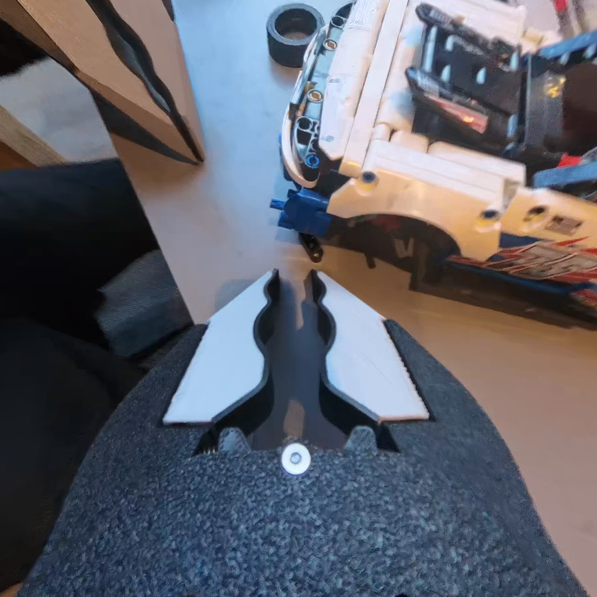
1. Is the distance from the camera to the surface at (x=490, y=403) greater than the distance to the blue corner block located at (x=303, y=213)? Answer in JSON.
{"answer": true}
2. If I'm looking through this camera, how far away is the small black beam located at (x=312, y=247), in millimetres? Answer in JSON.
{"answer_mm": 159}
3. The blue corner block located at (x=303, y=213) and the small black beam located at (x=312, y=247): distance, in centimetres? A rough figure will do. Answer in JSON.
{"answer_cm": 4}
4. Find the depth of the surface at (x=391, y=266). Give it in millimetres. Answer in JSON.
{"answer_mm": 160}
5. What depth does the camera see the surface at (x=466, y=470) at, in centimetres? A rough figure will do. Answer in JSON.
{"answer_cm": 5}
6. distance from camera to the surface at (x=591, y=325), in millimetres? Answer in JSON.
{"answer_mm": 135}
